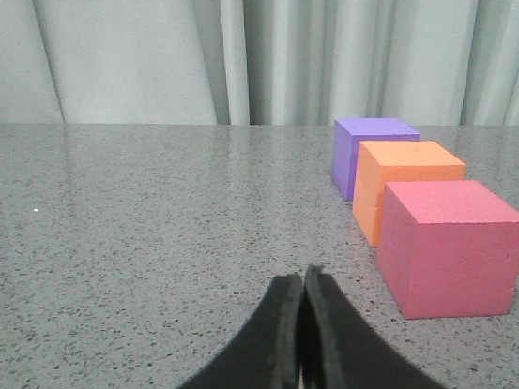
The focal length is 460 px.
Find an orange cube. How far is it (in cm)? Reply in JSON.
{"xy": [385, 162], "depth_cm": 30.4}
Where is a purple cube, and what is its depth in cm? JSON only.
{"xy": [351, 130], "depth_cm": 38.7}
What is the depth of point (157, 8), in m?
0.561
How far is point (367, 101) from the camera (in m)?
0.657
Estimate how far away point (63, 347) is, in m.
0.222
